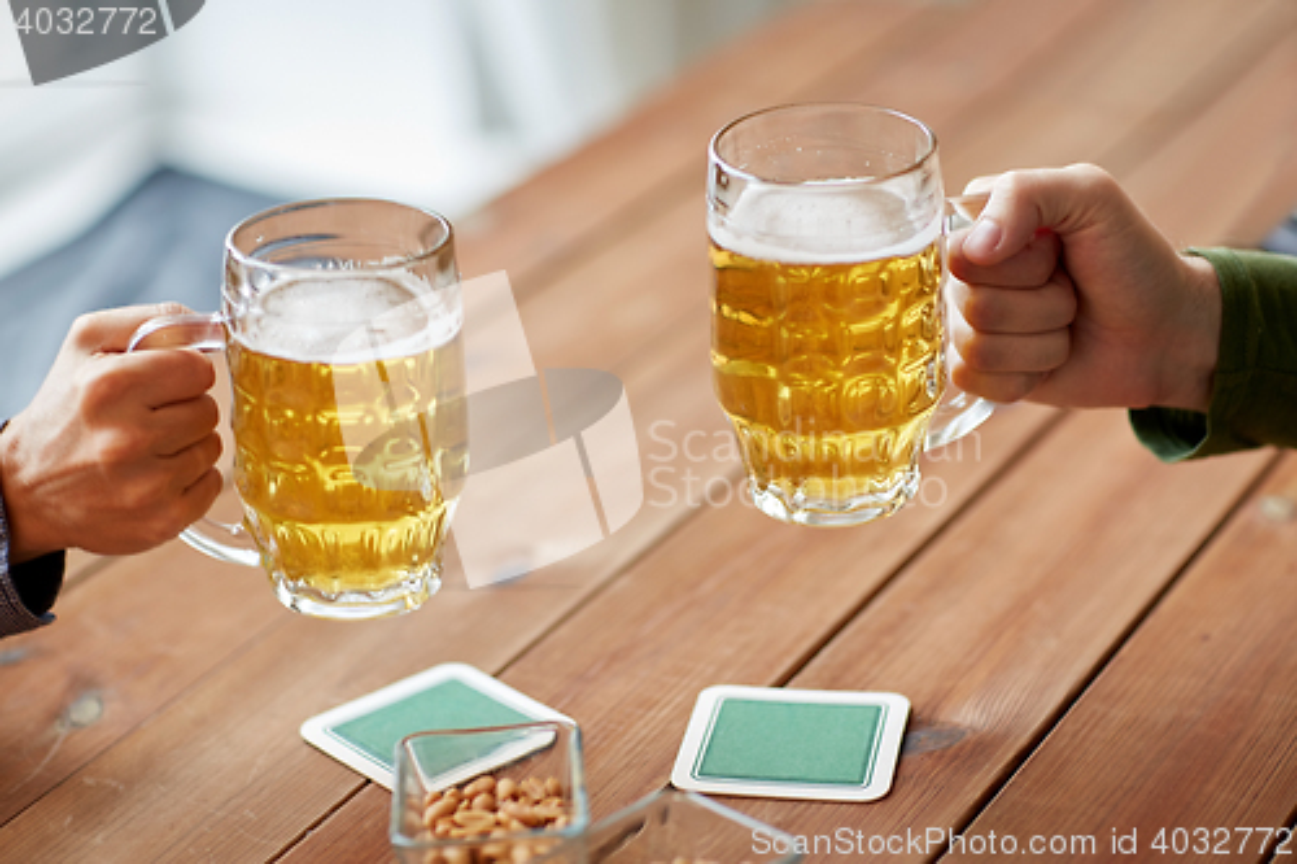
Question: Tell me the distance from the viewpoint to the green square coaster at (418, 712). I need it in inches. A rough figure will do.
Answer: 35 inches

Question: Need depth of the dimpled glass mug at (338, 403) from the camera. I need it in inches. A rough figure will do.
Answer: 30 inches

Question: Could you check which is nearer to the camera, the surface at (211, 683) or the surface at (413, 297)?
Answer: The surface at (413, 297)

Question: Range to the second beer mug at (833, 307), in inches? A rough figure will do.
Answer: 31 inches

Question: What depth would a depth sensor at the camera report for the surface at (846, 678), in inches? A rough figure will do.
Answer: 35 inches

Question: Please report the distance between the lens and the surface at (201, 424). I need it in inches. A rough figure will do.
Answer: 32 inches

